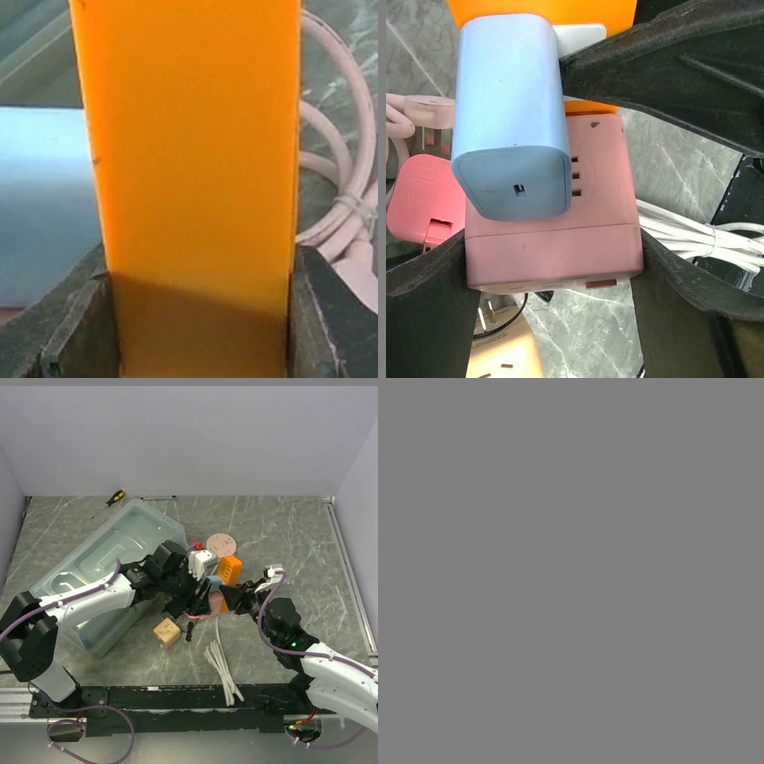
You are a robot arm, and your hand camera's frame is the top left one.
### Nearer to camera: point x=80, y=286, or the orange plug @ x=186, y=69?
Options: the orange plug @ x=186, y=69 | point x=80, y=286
the orange plug @ x=186, y=69

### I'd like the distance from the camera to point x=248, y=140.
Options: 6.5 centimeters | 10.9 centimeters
10.9 centimeters

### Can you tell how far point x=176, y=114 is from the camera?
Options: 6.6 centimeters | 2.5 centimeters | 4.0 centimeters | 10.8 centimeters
10.8 centimeters

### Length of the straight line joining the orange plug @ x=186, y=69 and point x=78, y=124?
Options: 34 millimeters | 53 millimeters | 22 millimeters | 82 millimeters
53 millimeters

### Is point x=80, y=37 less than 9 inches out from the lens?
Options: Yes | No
Yes

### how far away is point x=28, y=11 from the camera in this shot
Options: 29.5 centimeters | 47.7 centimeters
29.5 centimeters

